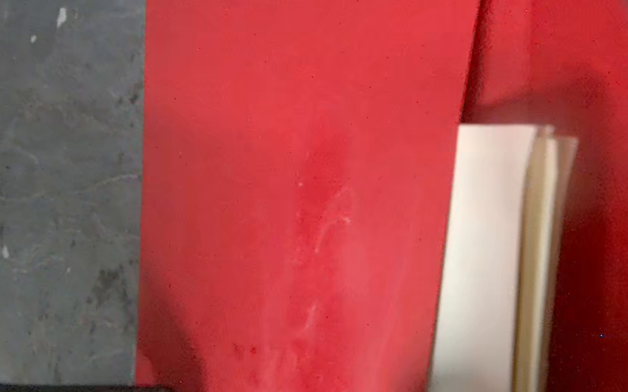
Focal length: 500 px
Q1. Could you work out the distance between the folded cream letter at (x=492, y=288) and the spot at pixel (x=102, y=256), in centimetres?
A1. 12.7

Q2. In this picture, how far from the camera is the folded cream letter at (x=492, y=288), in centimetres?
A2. 8.1

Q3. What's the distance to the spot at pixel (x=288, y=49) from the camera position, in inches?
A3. 4.9

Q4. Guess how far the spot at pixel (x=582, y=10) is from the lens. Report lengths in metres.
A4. 0.082

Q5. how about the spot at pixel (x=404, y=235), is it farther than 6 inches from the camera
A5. No.

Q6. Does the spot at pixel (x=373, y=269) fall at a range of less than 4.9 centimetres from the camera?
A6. No.

